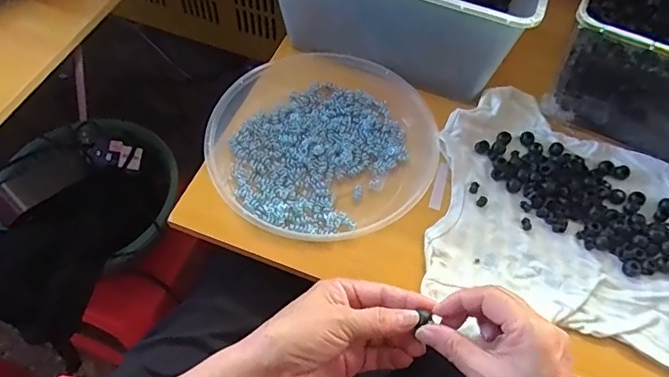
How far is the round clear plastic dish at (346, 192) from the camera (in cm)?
51.8
